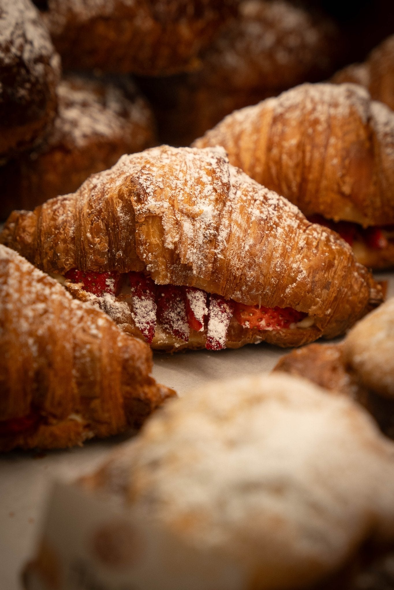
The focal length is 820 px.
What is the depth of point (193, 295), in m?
0.31
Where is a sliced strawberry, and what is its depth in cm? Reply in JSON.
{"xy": [266, 317], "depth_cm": 31.8}
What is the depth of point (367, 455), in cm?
21.1
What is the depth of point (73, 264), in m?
0.31
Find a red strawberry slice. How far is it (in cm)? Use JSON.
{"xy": [143, 304], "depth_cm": 31.2}
